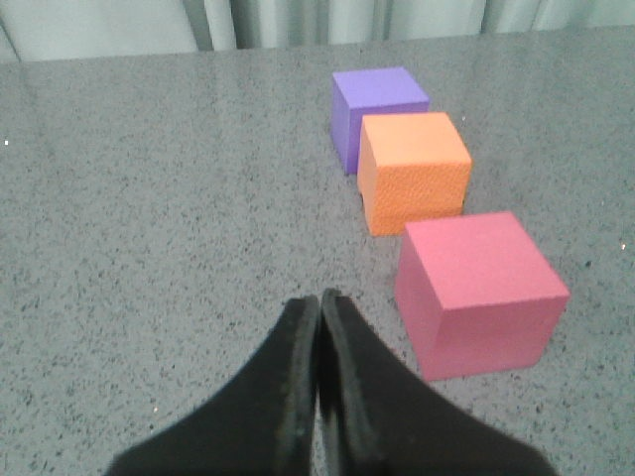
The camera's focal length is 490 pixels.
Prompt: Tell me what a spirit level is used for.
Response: A spirit level is used to check whether a surface is level or upright.

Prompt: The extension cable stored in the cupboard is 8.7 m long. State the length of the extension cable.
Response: The extension cable is 8.7 m long.

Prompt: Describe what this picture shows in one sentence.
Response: Three coloured blocks, one purple, one orange and one pink-red, sit on a speckled grey surface, with a dark, blurry gripper at the bottom edge.

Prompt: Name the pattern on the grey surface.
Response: Small light speckles

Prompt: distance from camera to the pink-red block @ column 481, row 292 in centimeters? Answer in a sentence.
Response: From the viewpoint of this photo, the pink-red block @ column 481, row 292 is 21.8 cm away.

